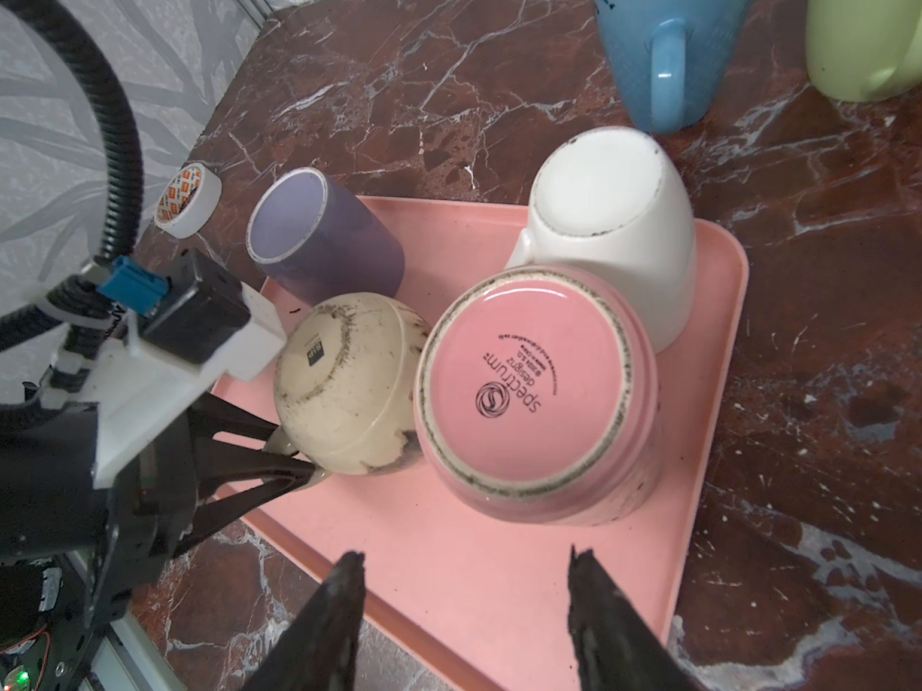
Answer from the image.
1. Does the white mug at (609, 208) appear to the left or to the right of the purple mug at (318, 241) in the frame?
right
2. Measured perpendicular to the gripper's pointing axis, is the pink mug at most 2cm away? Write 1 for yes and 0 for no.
0
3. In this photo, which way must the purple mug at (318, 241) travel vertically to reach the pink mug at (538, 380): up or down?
down
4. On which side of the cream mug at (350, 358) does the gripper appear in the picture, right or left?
right
